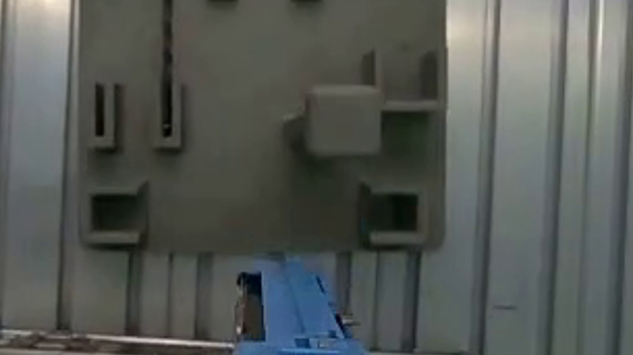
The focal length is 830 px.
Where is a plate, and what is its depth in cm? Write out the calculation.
Position in the image: (266, 57)
Edge pixels: (77, 61), (447, 61)
Size in pixels = 447 − 77 = 370 px
Actual size ≈ 20.5 cm
Depth = focal length × actual size / size in pixels = 830 × 20.5 / 370 = 46.0 cm
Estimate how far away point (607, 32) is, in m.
0.480
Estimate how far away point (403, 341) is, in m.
0.477
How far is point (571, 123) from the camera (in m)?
0.479
